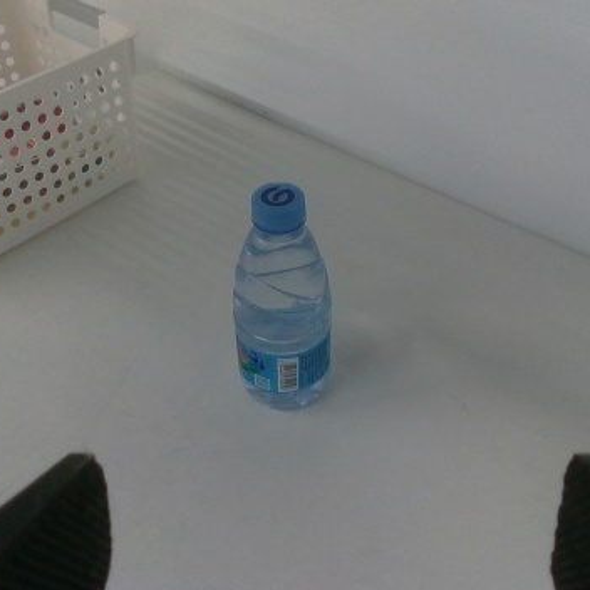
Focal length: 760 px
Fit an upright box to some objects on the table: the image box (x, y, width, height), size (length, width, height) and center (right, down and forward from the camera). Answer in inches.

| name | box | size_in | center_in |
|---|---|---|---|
| blue plastic water bottle | [233, 183, 99, 226] | [2.3, 1.3, 6.7] | [-0.3, 0.5, 18.7] |

